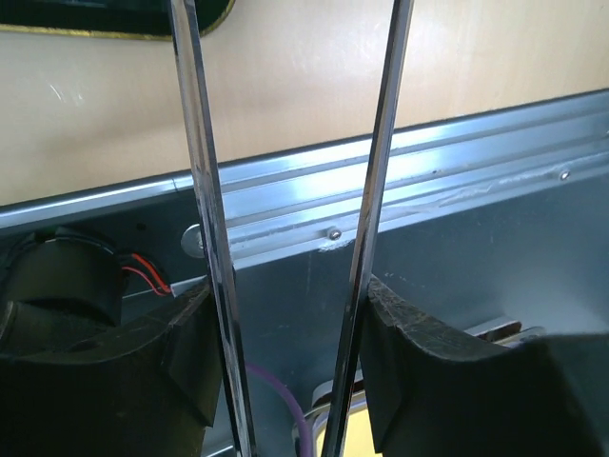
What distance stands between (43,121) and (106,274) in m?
0.089

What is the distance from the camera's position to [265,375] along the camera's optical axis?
1.277 ft

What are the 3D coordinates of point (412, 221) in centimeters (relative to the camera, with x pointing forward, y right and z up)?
(32.7, 9.2, 1.1)

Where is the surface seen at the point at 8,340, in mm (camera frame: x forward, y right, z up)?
(132, -107, -38)

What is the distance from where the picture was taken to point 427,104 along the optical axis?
0.263 m

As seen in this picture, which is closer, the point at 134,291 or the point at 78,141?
the point at 78,141

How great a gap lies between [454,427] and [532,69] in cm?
30.1

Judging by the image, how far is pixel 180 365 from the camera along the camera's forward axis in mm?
91

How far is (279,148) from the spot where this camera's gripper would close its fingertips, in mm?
123

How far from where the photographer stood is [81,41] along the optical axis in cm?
18.0

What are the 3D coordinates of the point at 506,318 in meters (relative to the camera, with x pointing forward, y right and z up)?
(0.484, 0.261, -0.111)

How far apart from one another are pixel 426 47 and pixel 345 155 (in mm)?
86

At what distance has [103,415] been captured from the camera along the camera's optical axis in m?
0.059

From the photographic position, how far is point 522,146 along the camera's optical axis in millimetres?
316

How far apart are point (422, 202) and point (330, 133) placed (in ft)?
0.366

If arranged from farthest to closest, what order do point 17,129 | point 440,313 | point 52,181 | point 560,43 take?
point 440,313, point 560,43, point 52,181, point 17,129

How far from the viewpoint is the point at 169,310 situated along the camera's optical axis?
0.327 ft

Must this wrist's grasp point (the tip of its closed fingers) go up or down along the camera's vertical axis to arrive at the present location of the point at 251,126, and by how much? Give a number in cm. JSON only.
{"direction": "up", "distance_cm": 8.3}

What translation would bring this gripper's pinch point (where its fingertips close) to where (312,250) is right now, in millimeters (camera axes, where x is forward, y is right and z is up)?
(159, 10, 2)

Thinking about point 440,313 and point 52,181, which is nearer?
point 52,181

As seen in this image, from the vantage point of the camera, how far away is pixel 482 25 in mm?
240

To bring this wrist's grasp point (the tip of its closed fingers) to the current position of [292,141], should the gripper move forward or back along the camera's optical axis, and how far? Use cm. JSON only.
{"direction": "forward", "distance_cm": 9.8}

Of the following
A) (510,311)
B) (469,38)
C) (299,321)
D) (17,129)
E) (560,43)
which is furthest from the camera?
(510,311)

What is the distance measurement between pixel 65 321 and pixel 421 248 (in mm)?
290

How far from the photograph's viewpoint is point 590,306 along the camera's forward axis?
0.557m

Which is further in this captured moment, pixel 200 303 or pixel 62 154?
pixel 62 154

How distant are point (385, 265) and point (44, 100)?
28.2 centimetres
